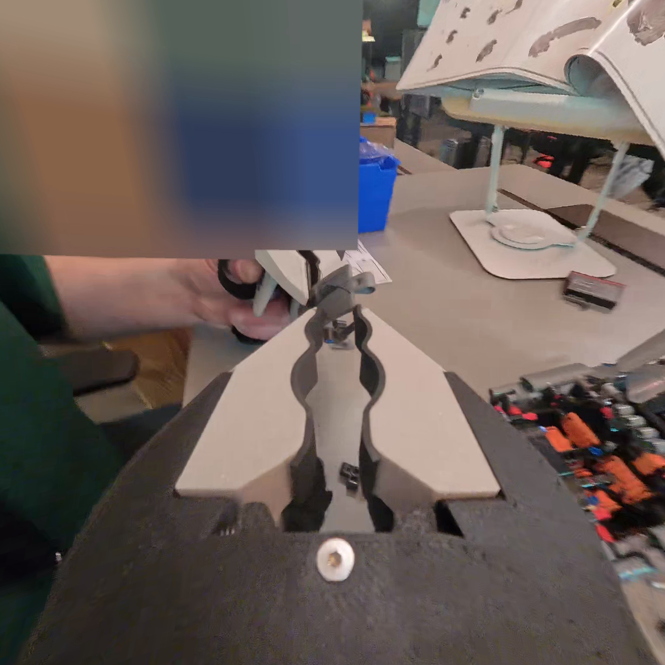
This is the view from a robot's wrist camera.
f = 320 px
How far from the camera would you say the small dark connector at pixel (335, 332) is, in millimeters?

~200 mm.

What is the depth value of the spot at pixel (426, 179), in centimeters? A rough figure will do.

~72 cm.

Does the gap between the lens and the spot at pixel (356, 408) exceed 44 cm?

No.

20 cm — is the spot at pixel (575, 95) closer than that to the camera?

No.

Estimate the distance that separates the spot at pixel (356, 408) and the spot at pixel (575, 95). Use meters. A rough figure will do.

~0.40 m.

